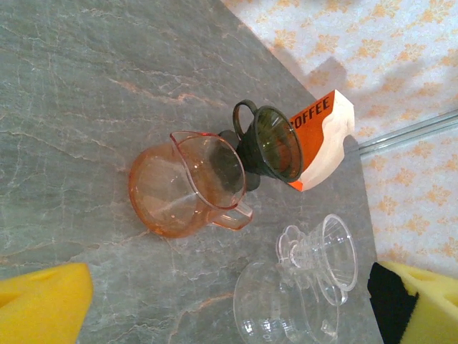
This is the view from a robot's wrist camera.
Question: If the gripper must move toward the dark green dripper at (273, 143), should it shift right or left in this view?
Answer: right

Question: Of the left or right border of the picture, which does the filter box at (322, 139) sit nearer to?
Answer: right

Question: To shift a zoomed-in viewing window from the orange pitcher at (190, 193) over to the dark green dripper at (273, 143), would the window move left or right?
Answer: right

Question: Leaving out the nearer of the dark green dripper at (273, 143) and the orange pitcher at (190, 193) to the camera, is the orange pitcher at (190, 193) the one left?
Answer: no

